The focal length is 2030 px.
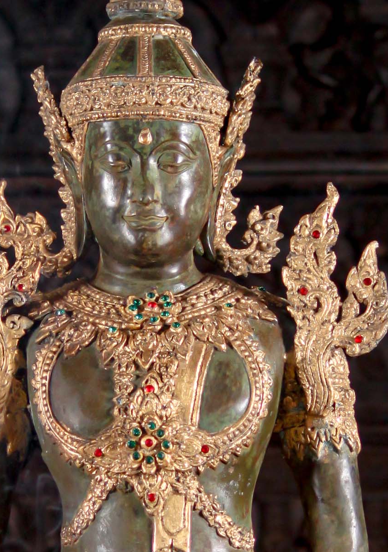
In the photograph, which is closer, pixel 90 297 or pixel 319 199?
pixel 90 297

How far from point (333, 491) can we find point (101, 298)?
2.36 ft

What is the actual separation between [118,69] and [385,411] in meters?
1.52

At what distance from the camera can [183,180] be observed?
4.80 meters

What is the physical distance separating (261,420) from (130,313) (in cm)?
40

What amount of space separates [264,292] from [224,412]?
0.41 meters

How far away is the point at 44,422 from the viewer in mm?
4757

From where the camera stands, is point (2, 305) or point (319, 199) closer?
point (2, 305)

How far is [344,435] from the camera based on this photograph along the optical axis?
4783 mm

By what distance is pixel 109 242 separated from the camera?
484 centimetres

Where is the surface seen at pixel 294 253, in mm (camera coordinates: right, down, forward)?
(240, -53, 4826)

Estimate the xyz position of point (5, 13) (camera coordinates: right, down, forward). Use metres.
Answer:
(-0.55, -0.76, 5.88)

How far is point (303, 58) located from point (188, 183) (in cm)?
121

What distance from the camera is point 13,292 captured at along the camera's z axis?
482cm

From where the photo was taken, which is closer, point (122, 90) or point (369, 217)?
point (122, 90)

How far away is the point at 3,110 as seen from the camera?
19.3ft

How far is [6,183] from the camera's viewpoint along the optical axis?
5.85m

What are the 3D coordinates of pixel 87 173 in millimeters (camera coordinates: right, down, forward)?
(-256, -247, 4863)

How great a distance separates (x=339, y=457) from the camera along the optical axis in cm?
477

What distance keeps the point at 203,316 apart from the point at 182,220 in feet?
0.77

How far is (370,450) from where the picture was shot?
19.1 ft
